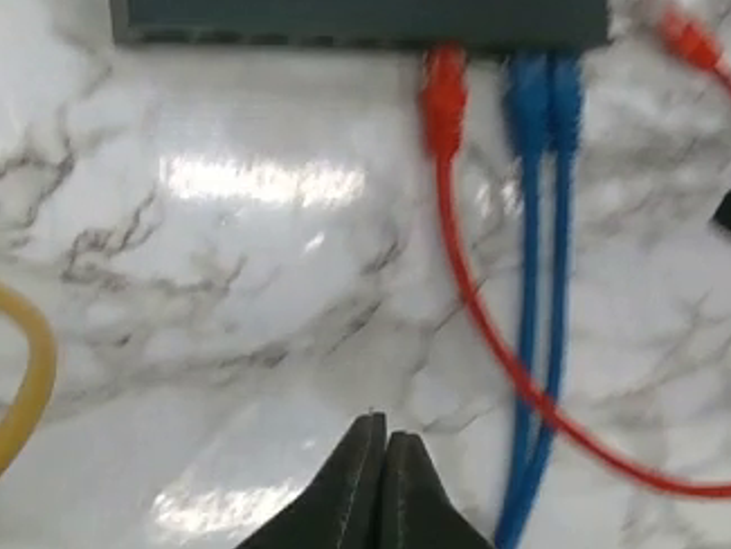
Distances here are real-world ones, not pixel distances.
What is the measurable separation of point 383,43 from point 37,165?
0.11 meters

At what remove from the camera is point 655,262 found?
0.34 m

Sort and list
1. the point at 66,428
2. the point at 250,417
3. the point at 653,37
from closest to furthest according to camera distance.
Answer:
the point at 66,428 < the point at 250,417 < the point at 653,37

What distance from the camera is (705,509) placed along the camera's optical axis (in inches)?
14.00

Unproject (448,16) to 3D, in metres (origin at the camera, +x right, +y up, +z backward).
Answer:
(0.025, 0.077, -0.270)

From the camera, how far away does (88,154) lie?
0.824 ft

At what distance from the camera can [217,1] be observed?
0.788 feet

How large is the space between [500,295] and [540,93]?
2.76 inches

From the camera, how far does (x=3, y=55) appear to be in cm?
24.2

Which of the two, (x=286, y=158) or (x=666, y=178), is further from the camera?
(x=666, y=178)

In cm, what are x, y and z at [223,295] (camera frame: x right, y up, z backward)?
(-4.2, -0.7, -26.8)

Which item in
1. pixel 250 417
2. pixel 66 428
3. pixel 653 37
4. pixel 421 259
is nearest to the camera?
pixel 66 428

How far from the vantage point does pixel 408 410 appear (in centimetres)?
29.5

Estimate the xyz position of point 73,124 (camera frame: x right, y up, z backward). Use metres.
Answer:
(-0.079, 0.040, -0.250)

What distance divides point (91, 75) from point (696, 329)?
0.24 meters

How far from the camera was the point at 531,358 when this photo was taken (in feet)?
1.02

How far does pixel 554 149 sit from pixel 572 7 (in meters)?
0.05

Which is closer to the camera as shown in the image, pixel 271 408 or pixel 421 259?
pixel 271 408

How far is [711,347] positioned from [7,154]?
0.27 meters

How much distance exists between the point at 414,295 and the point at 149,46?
111 millimetres

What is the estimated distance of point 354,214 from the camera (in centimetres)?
28.5

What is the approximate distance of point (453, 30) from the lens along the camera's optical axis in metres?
0.27

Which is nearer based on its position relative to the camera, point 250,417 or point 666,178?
point 250,417
